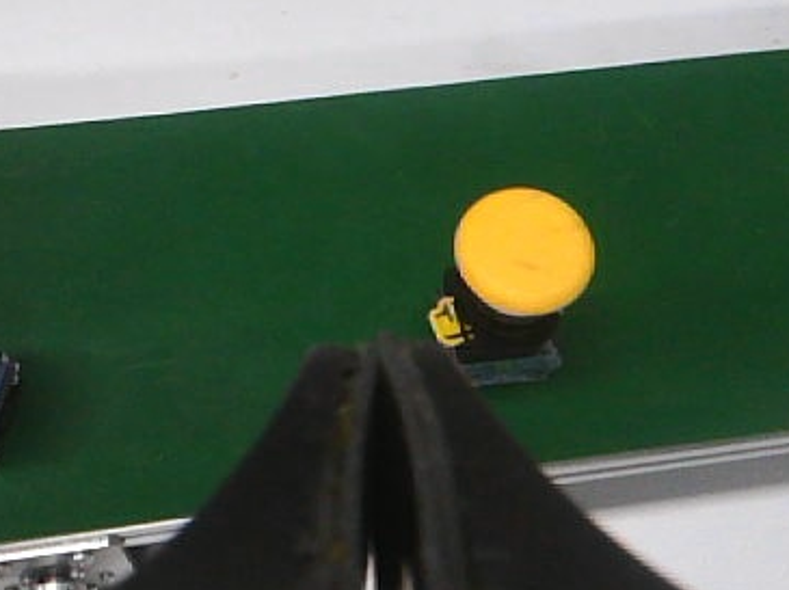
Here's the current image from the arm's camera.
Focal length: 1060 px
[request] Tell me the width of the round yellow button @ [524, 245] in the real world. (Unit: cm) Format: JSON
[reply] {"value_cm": 4.0}
